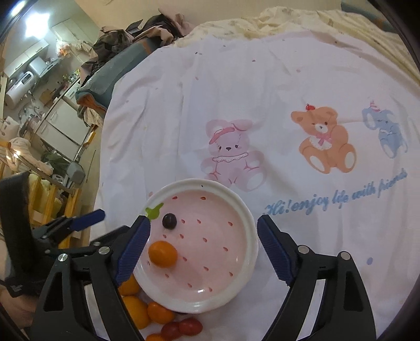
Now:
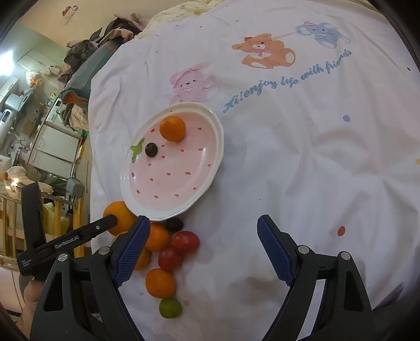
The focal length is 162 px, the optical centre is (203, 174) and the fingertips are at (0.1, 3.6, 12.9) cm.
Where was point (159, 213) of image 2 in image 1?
[168, 299]
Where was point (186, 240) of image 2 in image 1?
[191, 325]
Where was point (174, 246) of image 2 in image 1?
[178, 326]
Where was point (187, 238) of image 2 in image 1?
[193, 325]
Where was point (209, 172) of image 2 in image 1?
[231, 283]
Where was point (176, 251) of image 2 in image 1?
[179, 330]
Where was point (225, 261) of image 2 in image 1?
out of view
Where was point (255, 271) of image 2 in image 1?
out of view
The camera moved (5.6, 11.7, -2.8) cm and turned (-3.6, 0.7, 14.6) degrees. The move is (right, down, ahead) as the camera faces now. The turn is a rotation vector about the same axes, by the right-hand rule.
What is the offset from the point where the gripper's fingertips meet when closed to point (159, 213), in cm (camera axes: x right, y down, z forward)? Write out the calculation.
In image 1: (168, 299)
Lens distortion: too large to triangulate
Estimated depth ≈ 20.6 cm
Right of the camera ≈ -5.9 cm
Down from the camera ≈ 5.2 cm
Offset = (right, down, depth) − fingertips = (-5.9, 5.2, 20.6) − (0.1, 3.6, 12.9) = (-6.0, 1.6, 7.7) cm
Between the fingers? no
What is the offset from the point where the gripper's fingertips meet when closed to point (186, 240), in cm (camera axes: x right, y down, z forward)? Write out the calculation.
In image 1: (191, 325)
Lens distortion: too large to triangulate
Estimated depth ≈ 18.2 cm
Right of the camera ≈ -2.0 cm
Down from the camera ≈ 7.8 cm
Offset = (right, down, depth) − fingertips = (-2.0, 7.8, 18.2) − (0.1, 3.6, 12.9) = (-2.1, 4.2, 5.3) cm
Between the fingers? no
